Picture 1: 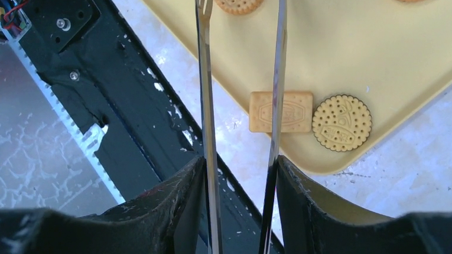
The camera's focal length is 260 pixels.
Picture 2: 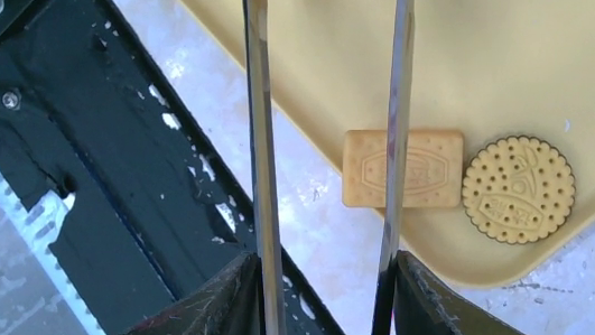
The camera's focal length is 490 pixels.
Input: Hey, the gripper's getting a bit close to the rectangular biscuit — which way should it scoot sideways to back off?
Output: left
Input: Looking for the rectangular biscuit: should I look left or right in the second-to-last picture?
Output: right
